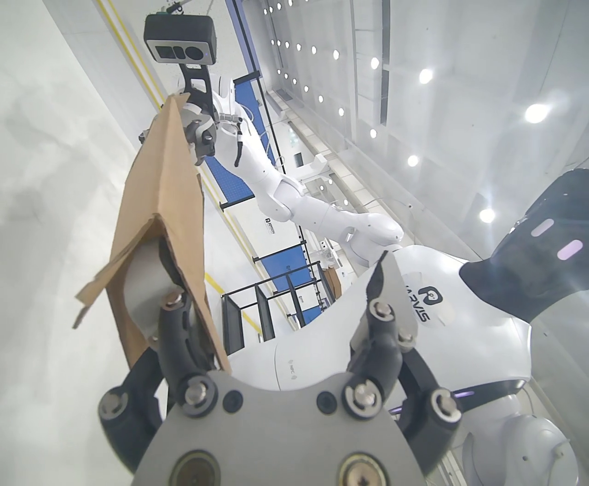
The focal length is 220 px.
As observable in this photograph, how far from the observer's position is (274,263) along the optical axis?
4191 millimetres

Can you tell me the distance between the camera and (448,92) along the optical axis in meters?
3.089

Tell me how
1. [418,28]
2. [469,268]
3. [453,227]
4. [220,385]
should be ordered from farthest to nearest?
[453,227]
[418,28]
[469,268]
[220,385]

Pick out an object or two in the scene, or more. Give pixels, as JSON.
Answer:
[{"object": "carton", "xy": [161, 183]}]

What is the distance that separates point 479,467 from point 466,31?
14.311 ft

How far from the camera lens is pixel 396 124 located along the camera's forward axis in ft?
13.795

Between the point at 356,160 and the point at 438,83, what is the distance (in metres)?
2.612

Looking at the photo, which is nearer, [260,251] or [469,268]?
[469,268]

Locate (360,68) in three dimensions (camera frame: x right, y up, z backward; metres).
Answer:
(1.654, 3.703, -4.388)

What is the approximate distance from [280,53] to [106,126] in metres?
7.414

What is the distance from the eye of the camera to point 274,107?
6092 millimetres

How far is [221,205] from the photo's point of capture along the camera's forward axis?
3430 mm

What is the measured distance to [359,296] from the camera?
437mm

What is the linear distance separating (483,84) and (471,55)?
1.331 feet

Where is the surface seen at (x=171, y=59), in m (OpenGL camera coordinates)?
(-0.117, 0.200, -0.222)

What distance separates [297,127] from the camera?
20.449 feet

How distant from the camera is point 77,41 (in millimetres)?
1293

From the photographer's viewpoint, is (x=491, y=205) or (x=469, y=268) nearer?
(x=469, y=268)
